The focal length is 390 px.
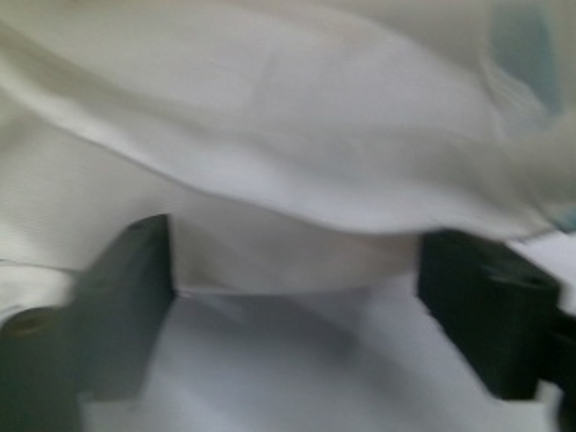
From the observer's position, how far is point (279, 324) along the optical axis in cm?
12.0

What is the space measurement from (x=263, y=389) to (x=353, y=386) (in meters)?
0.025

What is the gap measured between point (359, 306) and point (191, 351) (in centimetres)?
5.1

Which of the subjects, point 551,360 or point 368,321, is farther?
point 368,321

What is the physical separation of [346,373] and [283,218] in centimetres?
4.9

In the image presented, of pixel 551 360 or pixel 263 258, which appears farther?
pixel 263 258

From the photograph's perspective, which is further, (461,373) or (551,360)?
(461,373)

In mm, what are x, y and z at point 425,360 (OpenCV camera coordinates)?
(40, 42, 116)

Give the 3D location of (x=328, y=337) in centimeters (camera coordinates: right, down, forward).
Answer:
(1.2, 3.7, 11.9)

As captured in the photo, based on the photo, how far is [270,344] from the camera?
0.116 m

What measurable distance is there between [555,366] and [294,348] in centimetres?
6.5

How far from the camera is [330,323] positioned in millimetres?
121

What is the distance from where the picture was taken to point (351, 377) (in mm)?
113

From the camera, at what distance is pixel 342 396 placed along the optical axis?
0.360 ft

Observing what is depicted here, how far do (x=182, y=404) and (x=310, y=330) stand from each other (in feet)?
0.139

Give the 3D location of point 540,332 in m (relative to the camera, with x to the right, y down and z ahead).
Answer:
(0.044, 0.020, 0.070)

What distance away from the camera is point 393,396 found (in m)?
0.111

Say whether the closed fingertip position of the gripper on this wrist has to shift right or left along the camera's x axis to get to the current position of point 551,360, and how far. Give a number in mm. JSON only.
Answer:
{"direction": "right", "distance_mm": 45}

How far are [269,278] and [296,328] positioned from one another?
23mm

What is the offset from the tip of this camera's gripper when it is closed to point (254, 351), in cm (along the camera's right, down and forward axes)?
(-1.1, 3.2, 0.2)

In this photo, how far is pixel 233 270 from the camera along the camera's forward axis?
0.108m

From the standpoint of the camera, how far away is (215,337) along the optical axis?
0.384 ft

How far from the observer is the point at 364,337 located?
119mm

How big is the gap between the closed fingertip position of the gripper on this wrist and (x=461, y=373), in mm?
61
